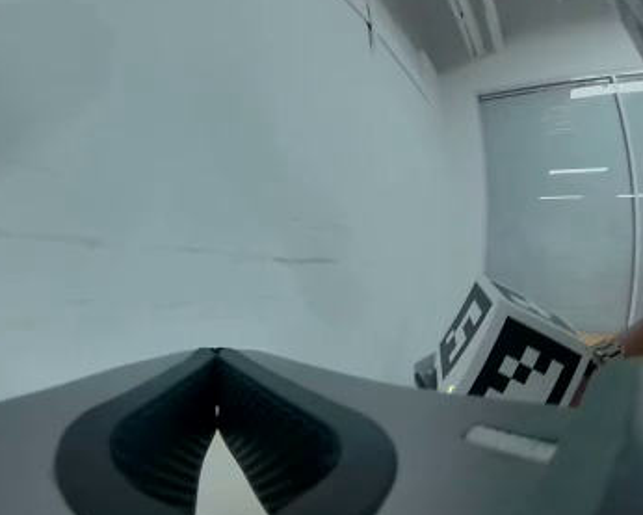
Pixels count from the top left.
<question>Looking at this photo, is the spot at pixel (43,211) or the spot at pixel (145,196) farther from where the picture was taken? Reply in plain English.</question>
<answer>The spot at pixel (145,196) is further away.</answer>
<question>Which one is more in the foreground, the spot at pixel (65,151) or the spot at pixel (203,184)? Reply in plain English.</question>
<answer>The spot at pixel (65,151) is nearer the lens.</answer>
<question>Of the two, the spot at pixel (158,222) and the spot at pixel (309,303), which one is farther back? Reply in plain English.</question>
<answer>The spot at pixel (309,303) is the farther one.</answer>
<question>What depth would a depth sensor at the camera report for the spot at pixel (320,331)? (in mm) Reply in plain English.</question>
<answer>894 mm, roughly.</answer>
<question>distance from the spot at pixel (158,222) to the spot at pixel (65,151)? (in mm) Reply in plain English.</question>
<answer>Estimated: 200 mm.</answer>
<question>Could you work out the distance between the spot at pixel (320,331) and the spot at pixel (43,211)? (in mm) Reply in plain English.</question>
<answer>Around 792 mm, point to point.</answer>
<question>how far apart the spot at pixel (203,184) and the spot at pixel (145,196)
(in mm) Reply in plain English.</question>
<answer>It comes to 124 mm.</answer>
